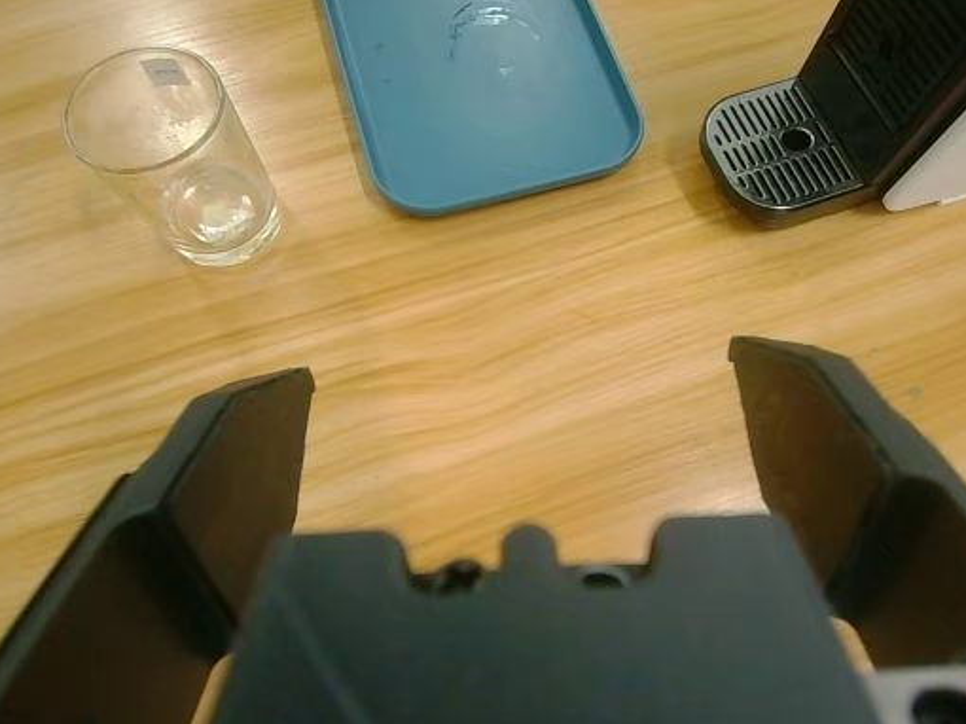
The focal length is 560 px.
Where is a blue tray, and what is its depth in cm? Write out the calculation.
Pixel: (489, 91)
Edge pixels: (348, 85), (595, 18)
Apparent span = √((595 - 348)² + (85 - 18)²) = 256 px
Real span ≈ 16.9 cm
Depth = focal length × real span / apparent span = 560 × 16.9 / 256 = 37.0 cm
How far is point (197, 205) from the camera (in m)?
0.276
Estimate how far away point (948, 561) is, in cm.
6.9
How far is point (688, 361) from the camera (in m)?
0.313
